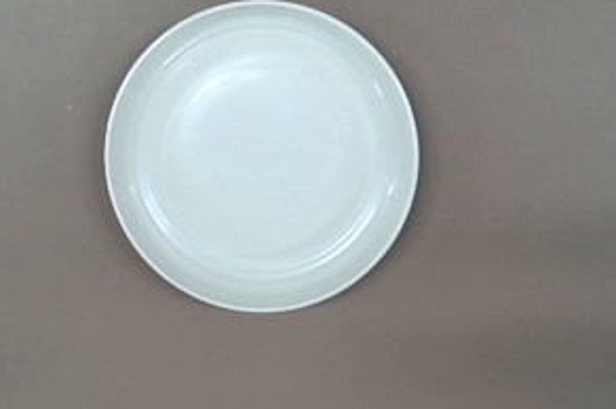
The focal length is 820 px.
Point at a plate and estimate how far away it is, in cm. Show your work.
Location: (260, 142)
Edges: (106, 156), (416, 156)
Size in pixels = 416 - 106 = 310 px
Physical size: about 19.7 cm
Distance from the camera = focal length * physical size / size in pixels = 820 * 19.7 / 310 = 52.1 cm
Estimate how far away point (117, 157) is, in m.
0.524
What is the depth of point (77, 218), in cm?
55.3
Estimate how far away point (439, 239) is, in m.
0.548
